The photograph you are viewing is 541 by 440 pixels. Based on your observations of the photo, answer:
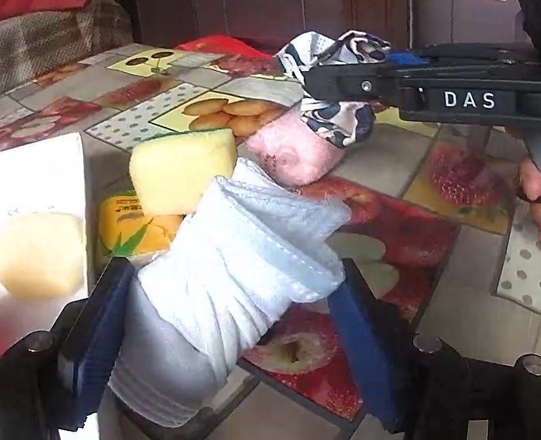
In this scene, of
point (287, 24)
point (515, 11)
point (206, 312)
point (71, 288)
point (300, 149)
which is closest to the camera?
point (206, 312)

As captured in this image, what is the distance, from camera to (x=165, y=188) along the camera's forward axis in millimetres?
212

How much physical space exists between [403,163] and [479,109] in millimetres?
181

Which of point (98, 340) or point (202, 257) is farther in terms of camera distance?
point (202, 257)

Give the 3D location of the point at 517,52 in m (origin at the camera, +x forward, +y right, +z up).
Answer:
(0.168, 0.137, 0.084)

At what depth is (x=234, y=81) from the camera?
19.12 inches

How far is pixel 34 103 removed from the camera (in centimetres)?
49.2

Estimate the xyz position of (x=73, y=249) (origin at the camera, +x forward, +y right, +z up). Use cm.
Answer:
(20.8, -11.3, -1.9)

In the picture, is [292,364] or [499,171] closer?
[292,364]

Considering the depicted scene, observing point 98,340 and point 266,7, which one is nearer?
point 98,340

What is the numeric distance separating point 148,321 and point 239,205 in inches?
1.67

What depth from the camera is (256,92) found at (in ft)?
1.487

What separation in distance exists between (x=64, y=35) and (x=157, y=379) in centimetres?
79.3

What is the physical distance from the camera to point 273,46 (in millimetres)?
847

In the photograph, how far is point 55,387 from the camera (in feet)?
0.223

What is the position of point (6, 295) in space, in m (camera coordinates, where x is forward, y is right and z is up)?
(0.204, -0.163, -0.053)

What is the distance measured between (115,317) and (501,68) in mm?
166

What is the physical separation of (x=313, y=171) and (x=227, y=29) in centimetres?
76.1

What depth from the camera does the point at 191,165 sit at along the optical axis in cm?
20.8

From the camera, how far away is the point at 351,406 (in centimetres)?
16.0

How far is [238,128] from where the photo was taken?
1.264ft

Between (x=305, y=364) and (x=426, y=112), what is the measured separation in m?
0.124

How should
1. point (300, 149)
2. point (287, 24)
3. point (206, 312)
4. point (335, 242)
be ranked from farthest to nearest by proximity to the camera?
point (287, 24) → point (300, 149) → point (335, 242) → point (206, 312)
